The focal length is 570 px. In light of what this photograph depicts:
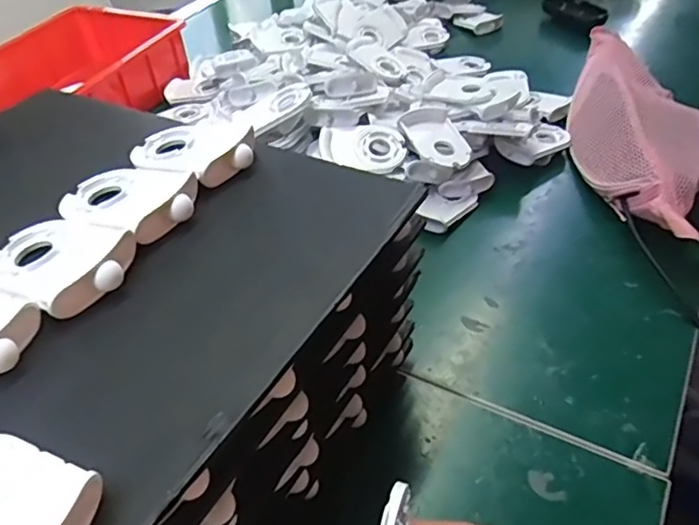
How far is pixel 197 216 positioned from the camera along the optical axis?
1.177 feet

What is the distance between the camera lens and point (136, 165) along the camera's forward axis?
1.276 ft

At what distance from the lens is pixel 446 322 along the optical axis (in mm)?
486

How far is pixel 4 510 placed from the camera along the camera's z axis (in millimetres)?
214

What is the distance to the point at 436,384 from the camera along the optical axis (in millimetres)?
443

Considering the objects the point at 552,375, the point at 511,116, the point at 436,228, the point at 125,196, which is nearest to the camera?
the point at 125,196

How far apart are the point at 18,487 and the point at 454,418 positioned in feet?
0.940

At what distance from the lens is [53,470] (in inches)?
8.86

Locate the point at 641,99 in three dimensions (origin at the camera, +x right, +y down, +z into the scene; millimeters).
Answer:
(298, -166, 576)

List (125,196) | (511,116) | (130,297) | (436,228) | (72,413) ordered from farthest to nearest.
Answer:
1. (511,116)
2. (436,228)
3. (125,196)
4. (130,297)
5. (72,413)

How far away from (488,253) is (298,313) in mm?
308

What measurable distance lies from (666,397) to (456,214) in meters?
0.266

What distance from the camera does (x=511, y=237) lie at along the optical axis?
57.2 centimetres

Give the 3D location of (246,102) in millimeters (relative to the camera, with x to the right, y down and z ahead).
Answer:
(-115, -179, 653)

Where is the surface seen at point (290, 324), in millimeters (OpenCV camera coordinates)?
(-29, 31, 286)

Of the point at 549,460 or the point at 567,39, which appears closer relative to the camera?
the point at 549,460

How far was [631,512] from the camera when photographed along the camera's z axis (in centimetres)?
35.3

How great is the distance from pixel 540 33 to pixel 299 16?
378 mm

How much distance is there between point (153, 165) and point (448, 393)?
0.876 feet

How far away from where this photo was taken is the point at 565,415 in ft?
1.345

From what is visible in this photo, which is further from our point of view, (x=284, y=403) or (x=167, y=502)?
(x=284, y=403)

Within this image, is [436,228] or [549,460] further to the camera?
[436,228]

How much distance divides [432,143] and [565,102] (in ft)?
0.708
